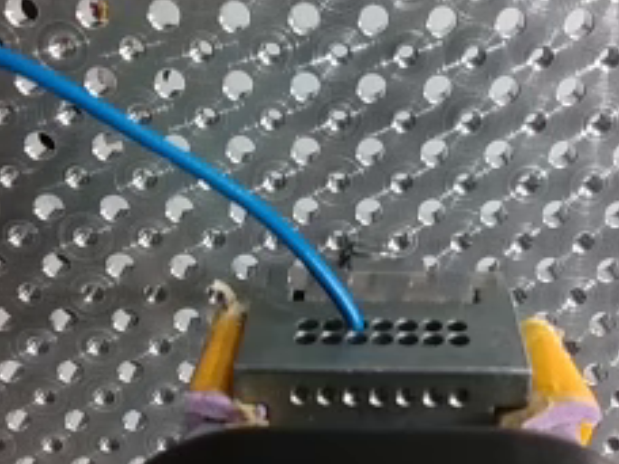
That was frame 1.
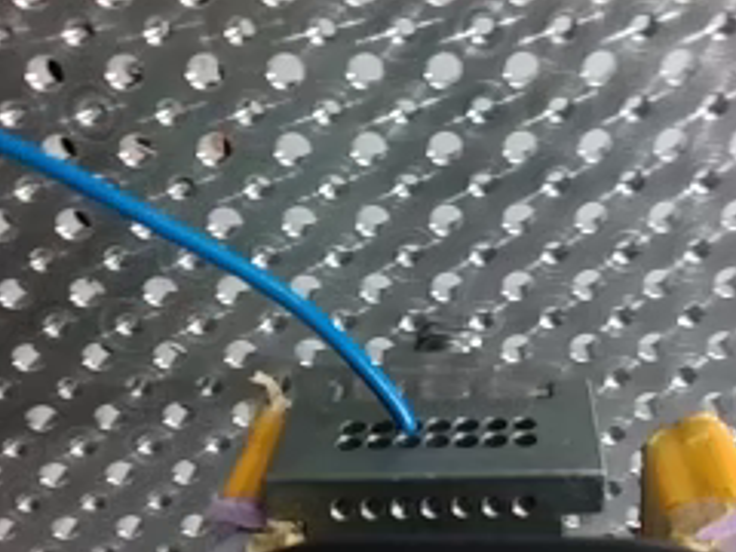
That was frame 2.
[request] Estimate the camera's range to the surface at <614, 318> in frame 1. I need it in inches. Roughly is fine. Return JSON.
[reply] {"answer_in": 11}
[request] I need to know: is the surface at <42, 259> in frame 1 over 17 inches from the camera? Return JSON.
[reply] {"answer": false}
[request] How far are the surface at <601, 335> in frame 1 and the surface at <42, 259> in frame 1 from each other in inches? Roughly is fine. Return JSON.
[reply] {"answer_in": 7}
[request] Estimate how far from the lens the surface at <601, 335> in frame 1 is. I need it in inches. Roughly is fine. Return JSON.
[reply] {"answer_in": 11}
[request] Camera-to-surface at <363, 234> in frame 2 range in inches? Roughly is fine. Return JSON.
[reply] {"answer_in": 10}
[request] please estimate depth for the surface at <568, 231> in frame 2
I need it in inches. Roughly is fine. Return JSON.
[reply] {"answer_in": 10}
